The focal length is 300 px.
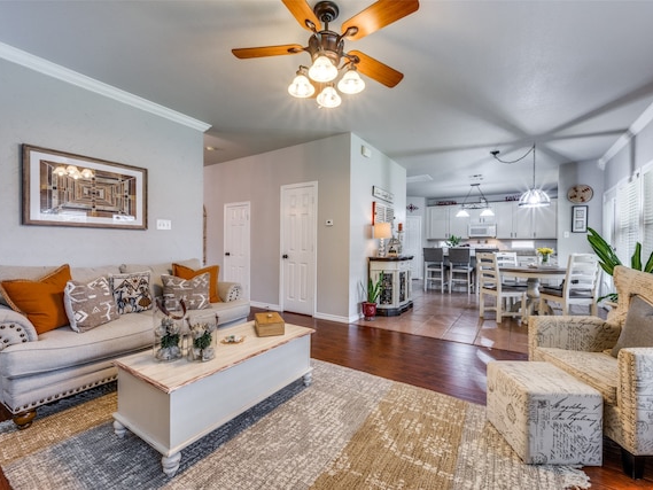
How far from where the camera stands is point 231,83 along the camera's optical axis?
281 cm

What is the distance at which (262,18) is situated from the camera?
2.00m

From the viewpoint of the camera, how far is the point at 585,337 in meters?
1.91

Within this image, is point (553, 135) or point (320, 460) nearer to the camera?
point (320, 460)

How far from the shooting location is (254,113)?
3432 millimetres

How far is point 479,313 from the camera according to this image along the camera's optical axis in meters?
4.45

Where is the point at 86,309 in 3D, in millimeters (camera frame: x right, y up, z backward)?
(-1716, -461, -2153)

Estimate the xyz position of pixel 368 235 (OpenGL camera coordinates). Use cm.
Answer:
(66, 14, -453)

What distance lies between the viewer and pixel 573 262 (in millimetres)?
3425

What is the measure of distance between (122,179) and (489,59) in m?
3.58

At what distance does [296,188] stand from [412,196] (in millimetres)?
5417

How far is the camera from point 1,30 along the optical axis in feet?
7.17

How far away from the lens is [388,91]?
2867mm

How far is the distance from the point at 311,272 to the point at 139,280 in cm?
220

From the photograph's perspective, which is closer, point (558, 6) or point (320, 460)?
point (320, 460)

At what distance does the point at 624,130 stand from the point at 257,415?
5.33 metres

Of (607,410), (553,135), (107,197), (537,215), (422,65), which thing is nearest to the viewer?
(607,410)

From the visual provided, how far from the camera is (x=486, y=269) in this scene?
14.0 ft

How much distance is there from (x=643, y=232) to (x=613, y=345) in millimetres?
2715

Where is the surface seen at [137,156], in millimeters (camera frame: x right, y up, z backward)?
(-2029, 947, -3216)

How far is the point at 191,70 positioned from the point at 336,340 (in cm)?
300

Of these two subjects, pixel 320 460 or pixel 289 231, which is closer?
pixel 320 460

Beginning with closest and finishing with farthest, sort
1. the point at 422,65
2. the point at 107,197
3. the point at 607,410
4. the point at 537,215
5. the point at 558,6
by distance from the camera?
1. the point at 607,410
2. the point at 558,6
3. the point at 422,65
4. the point at 107,197
5. the point at 537,215
